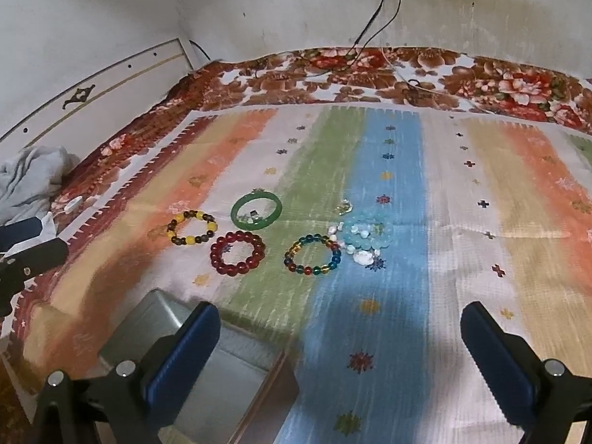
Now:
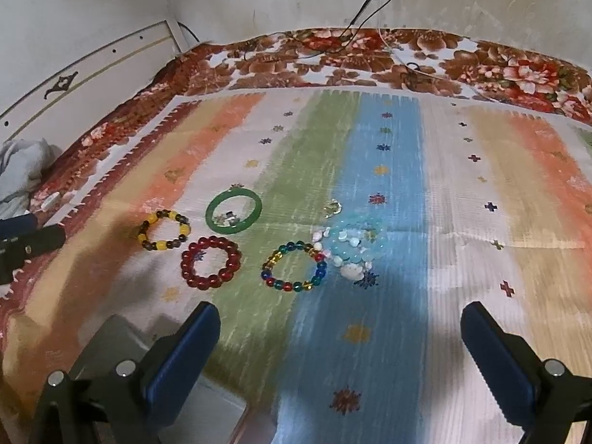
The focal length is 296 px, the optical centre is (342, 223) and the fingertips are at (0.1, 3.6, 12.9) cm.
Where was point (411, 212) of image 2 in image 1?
[413, 210]
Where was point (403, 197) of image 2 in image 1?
[406, 198]
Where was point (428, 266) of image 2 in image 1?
[428, 252]
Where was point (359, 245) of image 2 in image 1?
[369, 236]
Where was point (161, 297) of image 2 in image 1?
[192, 282]
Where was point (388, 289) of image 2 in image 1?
[394, 271]
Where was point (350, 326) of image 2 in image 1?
[363, 301]
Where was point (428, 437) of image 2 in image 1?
[433, 391]
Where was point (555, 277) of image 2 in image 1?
[543, 262]
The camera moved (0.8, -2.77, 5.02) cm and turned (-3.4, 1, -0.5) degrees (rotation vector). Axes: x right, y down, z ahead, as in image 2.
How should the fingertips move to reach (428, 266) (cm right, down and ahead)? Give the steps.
In image 1: (428, 252)
Lens distortion: small
Corrected for the turn = (428, 252) rotated by (3.4, -1, 0.5) degrees = (422, 235)
Disparity in y = 235 - 266 = -31 px
Pixels from centre = 235 - 223 = 12 px
Depth = (focal length * move down - pixels from centre * move ahead) / disparity = (296 * (-2.77) - 12 * 5.02) / (-31) = (-819.92 - 60.24) / (-31) = -880.16 / (-31) = 28.4 cm
Right of the camera ~ 8.5 cm
Down from the camera ~ 4.2 cm
From the fingertips = (right, down, depth) - fingertips = (8.5, 4.2, 28.4) - (0.1, 3.6, 12.9) = (8.4, 0.6, 15.5) cm
Between the fingers? no
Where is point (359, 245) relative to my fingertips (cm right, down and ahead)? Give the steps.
In image 1: (369, 236)
Lens distortion: small
Corrected for the turn = (369, 236) rotated by (3.4, -1, 0.5) degrees = (364, 219)
Disparity in y = 219 - 245 = -26 px
Pixels from centre = 219 - 223 = -4 px
Depth = (focal length * move down - pixels from centre * move ahead) / disparity = (296 * (-2.77) - (-4) * 5.02) / (-26) = (-819.92 - (-20.08)) / (-26) = -799.84 / (-26) = 30.8 cm
Right of the camera = (x - centre x) * depth / focal length = (359 - 342) * 30.8 / 296 = 1.8 cm
Down from the camera = (y - centre y) * depth / focal length = (245 - 223) * 30.8 / 296 = 2.3 cm
From the fingertips = (right, down, depth) - fingertips = (1.8, 2.3, 30.8) - (0.1, 3.6, 12.9) = (1.7, -1.3, 17.9) cm
Between the fingers? no
